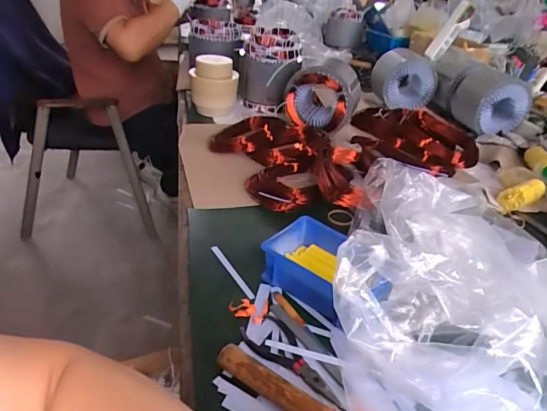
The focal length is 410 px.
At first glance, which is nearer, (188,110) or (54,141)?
(188,110)

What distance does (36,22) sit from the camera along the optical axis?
69.67 inches

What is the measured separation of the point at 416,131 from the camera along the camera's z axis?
97.5 cm

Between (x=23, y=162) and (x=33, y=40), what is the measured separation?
3.031 feet

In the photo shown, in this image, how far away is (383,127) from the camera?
1.034 meters

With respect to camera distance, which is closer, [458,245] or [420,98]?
[458,245]

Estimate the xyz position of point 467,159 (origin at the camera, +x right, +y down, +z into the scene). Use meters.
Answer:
(0.469, -0.110, 0.957)

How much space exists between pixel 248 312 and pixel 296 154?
0.426 metres

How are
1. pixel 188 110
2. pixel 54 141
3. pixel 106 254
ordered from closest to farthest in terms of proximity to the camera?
pixel 188 110 < pixel 54 141 < pixel 106 254

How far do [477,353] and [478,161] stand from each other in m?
0.716

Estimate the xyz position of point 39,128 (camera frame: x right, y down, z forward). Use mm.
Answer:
(-950, -313, 1712)

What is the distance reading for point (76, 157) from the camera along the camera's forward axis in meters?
2.348

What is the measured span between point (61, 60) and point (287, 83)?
1.278m

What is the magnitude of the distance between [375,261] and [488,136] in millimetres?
811

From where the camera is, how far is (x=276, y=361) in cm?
42.2

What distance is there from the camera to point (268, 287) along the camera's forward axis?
0.518m

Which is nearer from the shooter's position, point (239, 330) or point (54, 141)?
point (239, 330)

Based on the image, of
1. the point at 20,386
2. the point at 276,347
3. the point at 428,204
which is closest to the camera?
the point at 20,386

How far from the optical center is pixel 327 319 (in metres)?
0.473

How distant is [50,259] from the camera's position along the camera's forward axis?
203.4 cm

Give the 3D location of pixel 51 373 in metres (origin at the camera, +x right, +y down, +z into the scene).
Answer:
(-0.148, 0.113, 0.281)

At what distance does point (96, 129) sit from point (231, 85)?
909 millimetres

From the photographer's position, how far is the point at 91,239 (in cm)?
208.5
